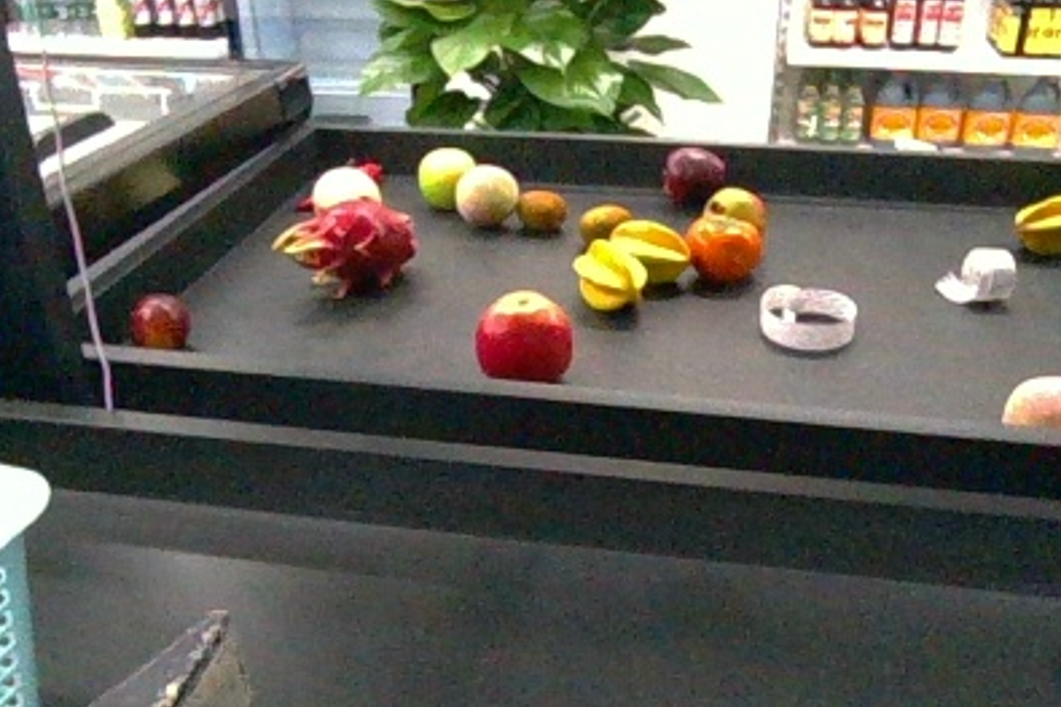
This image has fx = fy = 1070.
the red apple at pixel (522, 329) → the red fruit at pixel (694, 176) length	49.9 cm.
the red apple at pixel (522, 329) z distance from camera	101.1 cm.
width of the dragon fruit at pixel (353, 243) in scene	10.8 cm.
